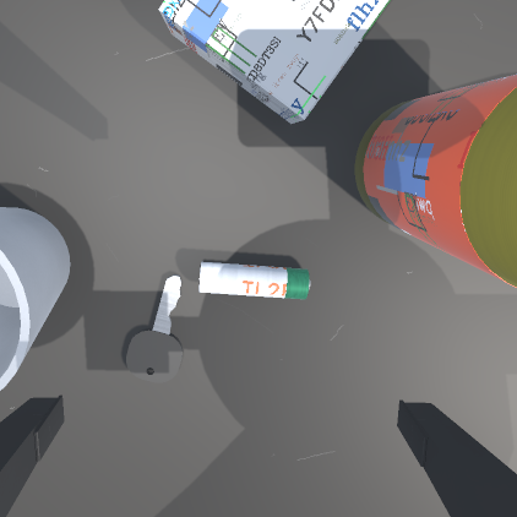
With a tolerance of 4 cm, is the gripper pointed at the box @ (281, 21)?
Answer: No.
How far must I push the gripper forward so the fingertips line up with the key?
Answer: 11.0 cm.
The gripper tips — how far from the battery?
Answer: 10.1 cm.
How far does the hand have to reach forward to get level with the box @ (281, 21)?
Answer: 7.3 cm.
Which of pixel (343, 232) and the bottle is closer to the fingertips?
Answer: The bottle.
